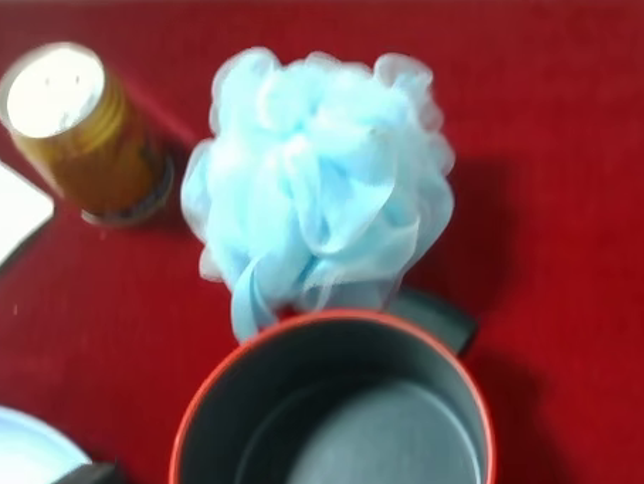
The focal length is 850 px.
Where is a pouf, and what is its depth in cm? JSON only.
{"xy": [321, 186], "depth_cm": 40.3}
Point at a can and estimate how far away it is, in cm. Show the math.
Pixel: (78, 128)
Endpoints: (43, 177), (130, 98)
Size in the image = √((130 - 43)² + (177 - 98)²) = 118 px
Real size ≈ 6.4 cm
Depth = focal length · real size / size in the image = 850 · 6.4 / 118 = 46.1 cm
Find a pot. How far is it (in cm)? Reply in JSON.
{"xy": [335, 476], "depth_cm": 44.1}
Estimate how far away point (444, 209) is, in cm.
45.0
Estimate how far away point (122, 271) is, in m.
0.51
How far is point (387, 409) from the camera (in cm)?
45.3
